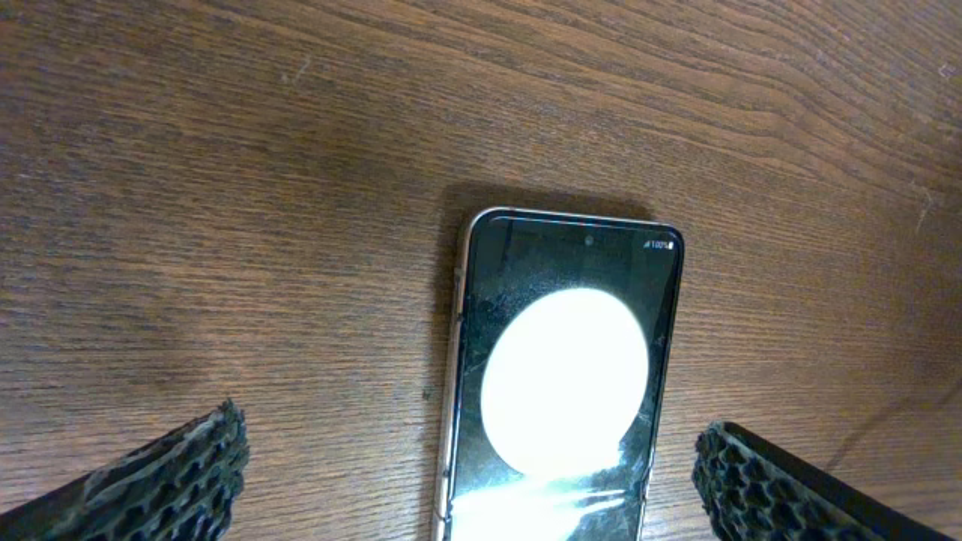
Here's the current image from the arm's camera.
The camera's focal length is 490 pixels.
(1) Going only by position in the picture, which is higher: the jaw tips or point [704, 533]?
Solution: the jaw tips
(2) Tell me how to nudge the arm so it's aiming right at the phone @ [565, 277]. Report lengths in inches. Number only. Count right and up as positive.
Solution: +1, +1
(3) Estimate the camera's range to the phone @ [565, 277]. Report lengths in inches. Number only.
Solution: 5
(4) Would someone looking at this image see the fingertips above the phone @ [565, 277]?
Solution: no
